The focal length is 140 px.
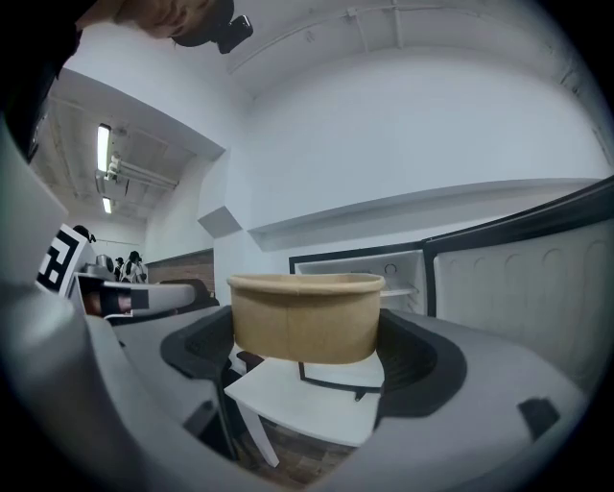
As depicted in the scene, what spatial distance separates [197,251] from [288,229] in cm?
113.1

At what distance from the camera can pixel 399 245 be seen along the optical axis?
13.63 inches

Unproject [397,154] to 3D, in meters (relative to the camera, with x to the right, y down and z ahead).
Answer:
(0.460, -0.451, 0.605)

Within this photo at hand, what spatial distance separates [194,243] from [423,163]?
208.6cm

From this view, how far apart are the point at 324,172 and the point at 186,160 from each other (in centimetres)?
279.7

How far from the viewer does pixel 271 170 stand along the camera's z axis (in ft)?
3.09

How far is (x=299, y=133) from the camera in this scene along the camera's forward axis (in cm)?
88.0

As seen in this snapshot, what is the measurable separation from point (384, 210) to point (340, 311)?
850 mm

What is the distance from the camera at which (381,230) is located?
0.76 m

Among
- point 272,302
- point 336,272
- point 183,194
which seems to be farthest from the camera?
point 183,194

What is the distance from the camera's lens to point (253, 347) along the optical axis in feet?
0.21

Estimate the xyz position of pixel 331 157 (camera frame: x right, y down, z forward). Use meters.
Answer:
(0.136, -0.491, 0.759)

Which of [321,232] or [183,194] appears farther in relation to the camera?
[183,194]

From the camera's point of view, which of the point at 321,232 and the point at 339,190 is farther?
the point at 321,232

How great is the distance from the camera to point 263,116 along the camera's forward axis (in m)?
1.09

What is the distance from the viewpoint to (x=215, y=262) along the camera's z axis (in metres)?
1.06

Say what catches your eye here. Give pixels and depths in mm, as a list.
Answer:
- container (305, 314): 59 mm

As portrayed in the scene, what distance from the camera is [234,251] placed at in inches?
37.90
